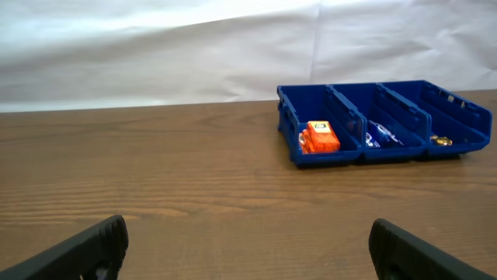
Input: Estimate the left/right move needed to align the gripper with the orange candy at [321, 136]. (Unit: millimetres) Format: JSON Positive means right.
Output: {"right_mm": 103}
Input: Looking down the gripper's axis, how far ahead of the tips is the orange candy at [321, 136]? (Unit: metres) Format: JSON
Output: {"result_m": 0.28}
